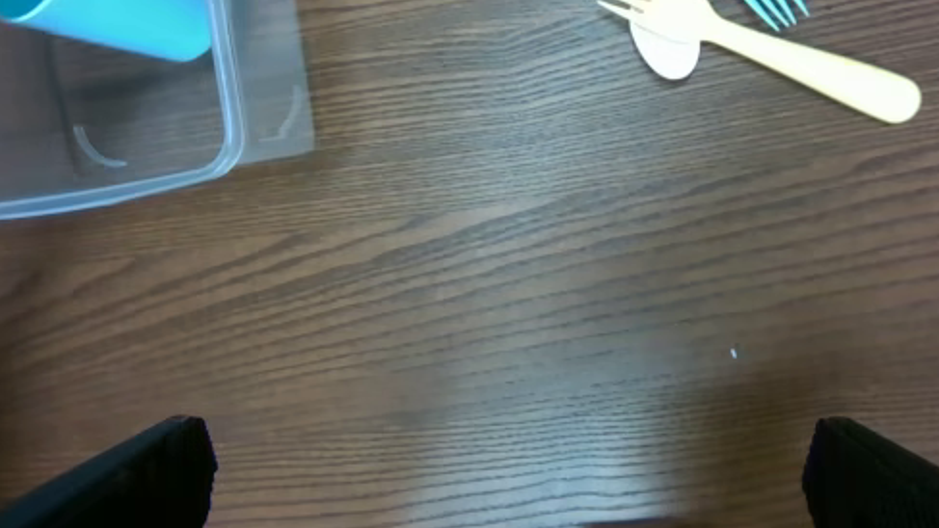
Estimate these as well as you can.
- finger alignment to the white spoon seen at (x=670, y=56): 8.1 centimeters to the right / 1.9 centimeters up
- claw tip to the container seen at (x=49, y=124) distance: 40.7 centimeters
- approach-axis distance from fingertips to the white spoon seen at (x=670, y=56): 24.0 centimeters
